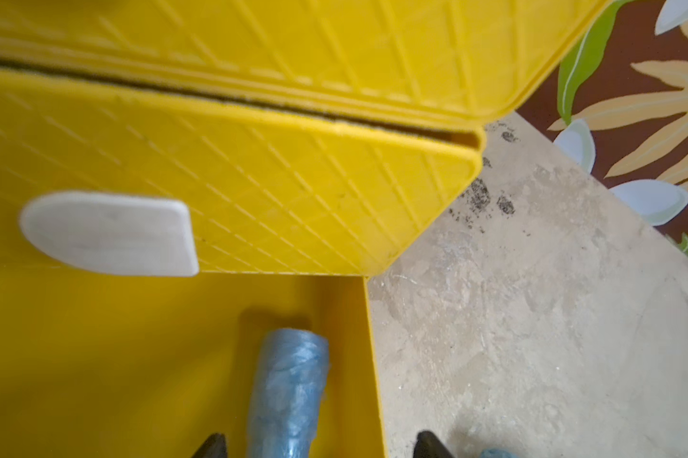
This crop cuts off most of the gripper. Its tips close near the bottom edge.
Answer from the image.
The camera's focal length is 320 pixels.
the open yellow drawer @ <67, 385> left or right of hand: left
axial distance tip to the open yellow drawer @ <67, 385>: 2 inches
